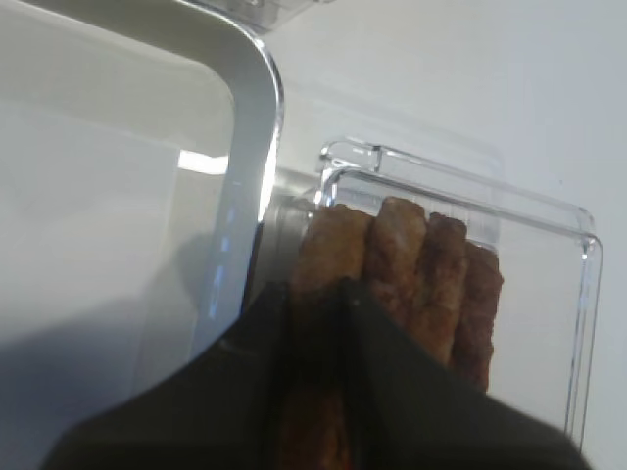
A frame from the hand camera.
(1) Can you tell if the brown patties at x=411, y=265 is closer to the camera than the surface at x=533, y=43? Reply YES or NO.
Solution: YES.
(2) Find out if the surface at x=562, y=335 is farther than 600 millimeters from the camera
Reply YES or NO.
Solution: NO.
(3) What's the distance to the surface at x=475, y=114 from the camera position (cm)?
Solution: 24.1 centimeters from the camera.
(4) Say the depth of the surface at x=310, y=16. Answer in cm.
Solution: Looks like 20.2 centimeters.
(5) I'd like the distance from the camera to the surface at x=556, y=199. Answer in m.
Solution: 0.265 meters.
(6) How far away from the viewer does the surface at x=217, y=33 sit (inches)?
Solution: It's 6.7 inches away.
